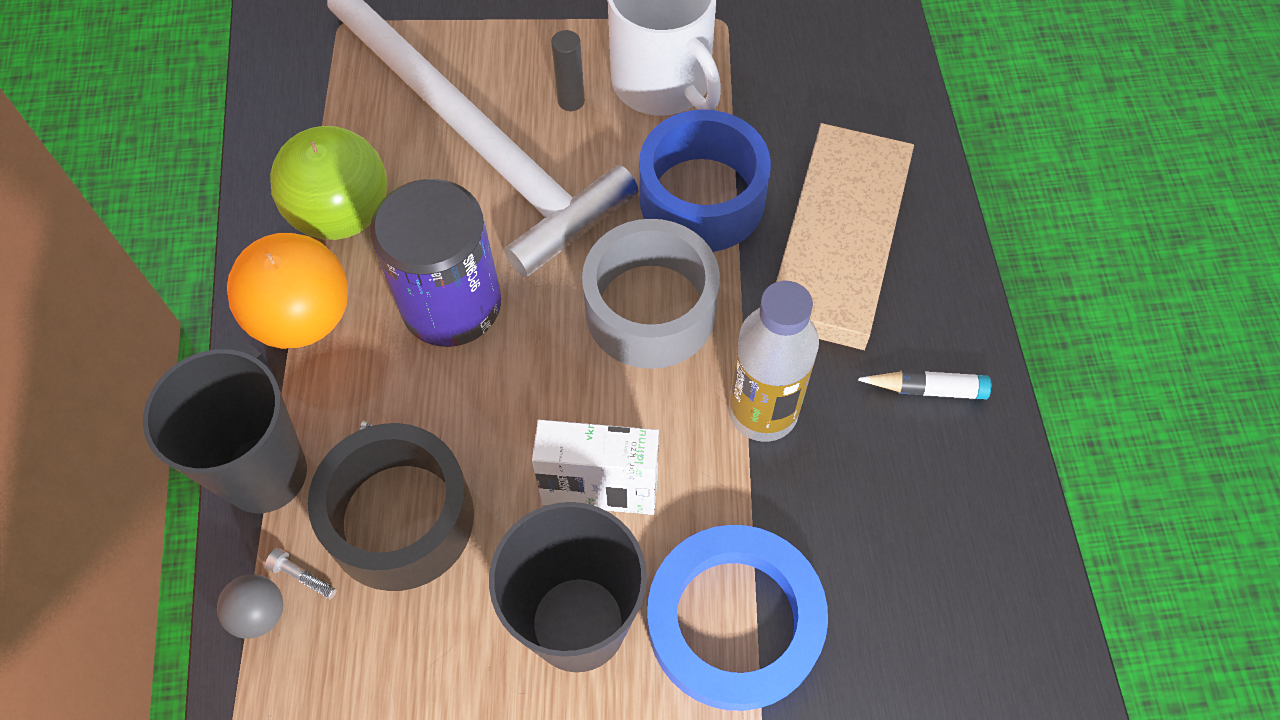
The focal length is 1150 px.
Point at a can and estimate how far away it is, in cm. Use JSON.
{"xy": [437, 261], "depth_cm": 73.3}
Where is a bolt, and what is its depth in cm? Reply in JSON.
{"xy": [297, 572], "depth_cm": 74.3}
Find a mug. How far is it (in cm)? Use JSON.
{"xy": [663, 56], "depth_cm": 85.9}
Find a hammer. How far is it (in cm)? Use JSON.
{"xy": [495, 147], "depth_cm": 87.8}
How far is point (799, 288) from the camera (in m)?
0.67
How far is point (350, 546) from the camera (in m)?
0.71
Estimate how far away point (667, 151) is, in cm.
87.5
